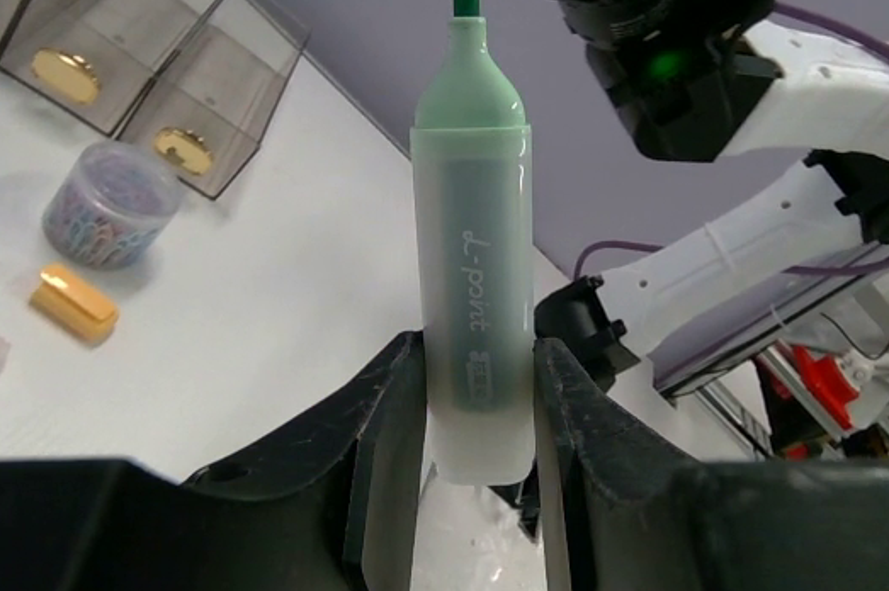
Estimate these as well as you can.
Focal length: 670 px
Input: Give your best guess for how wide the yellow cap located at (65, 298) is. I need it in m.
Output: 0.025
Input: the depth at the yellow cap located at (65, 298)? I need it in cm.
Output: 35.3
